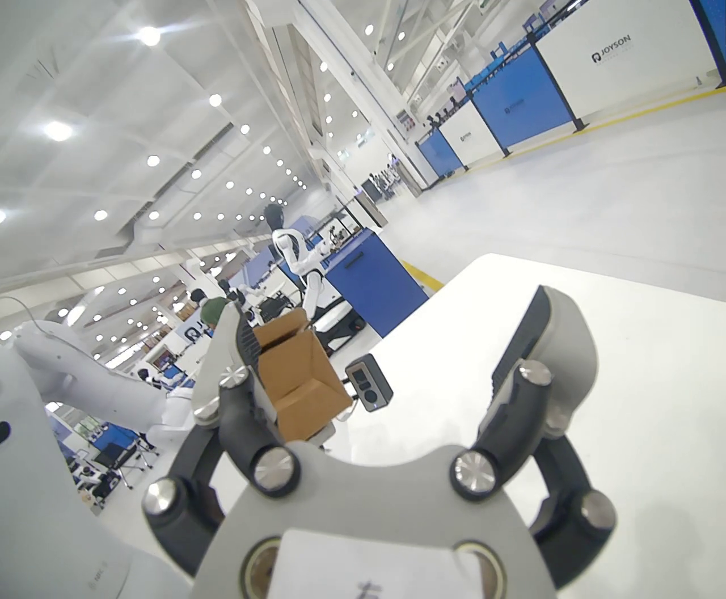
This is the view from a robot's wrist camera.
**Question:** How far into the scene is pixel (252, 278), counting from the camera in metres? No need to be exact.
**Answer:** about 5.5 m

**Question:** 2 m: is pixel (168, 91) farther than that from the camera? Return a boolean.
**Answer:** true

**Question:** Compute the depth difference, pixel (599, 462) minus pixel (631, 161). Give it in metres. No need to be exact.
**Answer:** about -1.6 m

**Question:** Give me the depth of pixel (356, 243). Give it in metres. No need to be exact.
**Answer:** about 1.8 m

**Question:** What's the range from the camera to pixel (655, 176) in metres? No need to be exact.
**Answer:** about 1.6 m

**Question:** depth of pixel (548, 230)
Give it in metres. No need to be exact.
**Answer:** about 2.0 m

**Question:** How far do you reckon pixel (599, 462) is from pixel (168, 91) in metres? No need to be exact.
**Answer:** about 5.5 m

